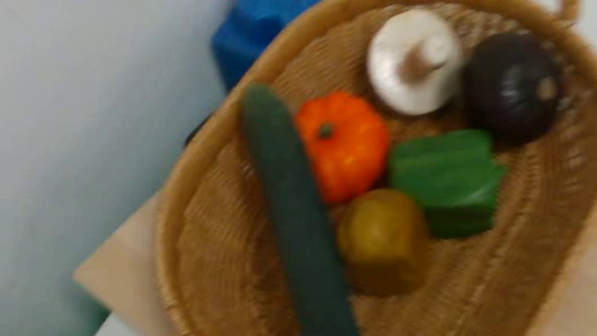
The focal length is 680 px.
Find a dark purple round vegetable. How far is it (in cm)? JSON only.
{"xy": [513, 85], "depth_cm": 48.1}
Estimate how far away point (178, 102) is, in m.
0.721
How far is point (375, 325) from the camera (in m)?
0.486
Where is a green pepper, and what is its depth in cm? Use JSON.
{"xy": [451, 179], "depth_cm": 46.3}
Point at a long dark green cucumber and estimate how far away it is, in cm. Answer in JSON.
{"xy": [293, 226], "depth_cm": 42.2}
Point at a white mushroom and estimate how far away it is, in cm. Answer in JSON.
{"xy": [411, 56], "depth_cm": 50.8}
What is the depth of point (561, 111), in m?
0.517
